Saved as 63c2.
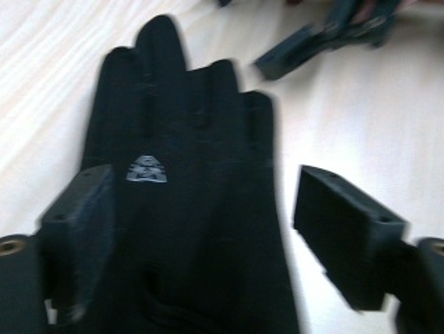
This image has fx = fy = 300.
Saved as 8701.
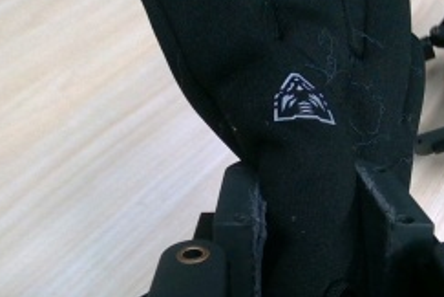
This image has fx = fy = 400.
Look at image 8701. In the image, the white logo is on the right.
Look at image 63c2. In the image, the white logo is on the left.
